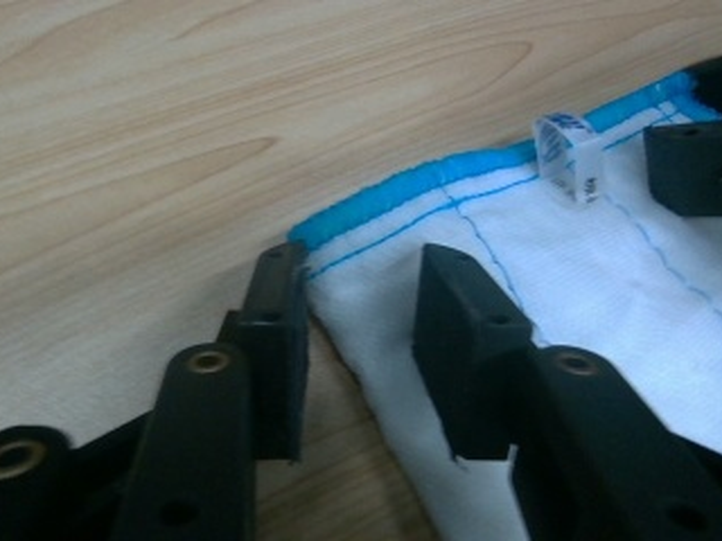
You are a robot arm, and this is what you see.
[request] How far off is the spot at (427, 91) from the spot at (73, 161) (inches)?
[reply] 4.0 inches
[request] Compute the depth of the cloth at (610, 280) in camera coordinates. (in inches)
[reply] 4.3 inches
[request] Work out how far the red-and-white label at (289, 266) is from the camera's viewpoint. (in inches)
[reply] no red-and-white label in this image
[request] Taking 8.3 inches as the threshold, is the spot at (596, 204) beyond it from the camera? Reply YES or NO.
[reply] NO
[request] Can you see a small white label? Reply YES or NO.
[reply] YES
